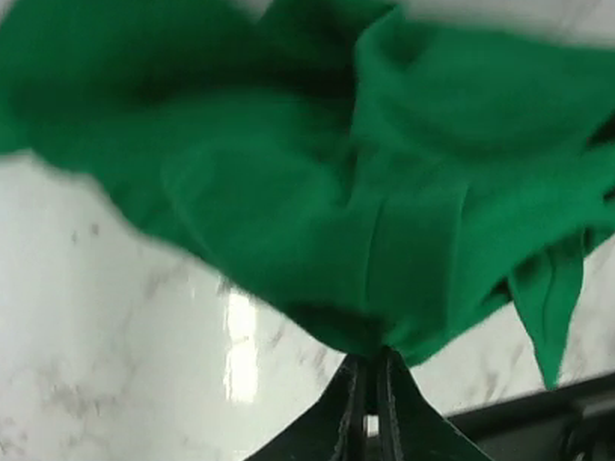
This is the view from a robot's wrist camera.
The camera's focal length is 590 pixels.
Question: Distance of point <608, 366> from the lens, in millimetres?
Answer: Maybe 586 mm.

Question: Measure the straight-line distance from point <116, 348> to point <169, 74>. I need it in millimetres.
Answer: Around 171 mm.

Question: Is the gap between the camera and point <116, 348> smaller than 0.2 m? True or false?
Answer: False.

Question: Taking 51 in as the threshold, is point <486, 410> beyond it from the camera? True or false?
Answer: False.

